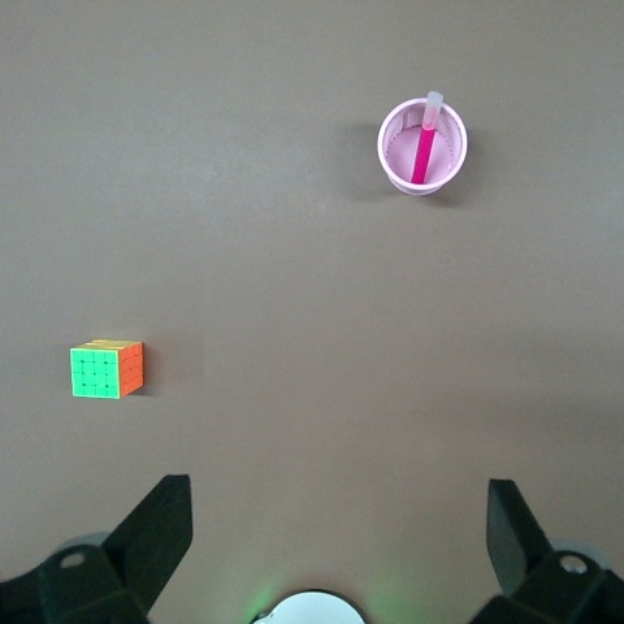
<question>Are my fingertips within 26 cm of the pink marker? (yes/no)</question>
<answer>no</answer>
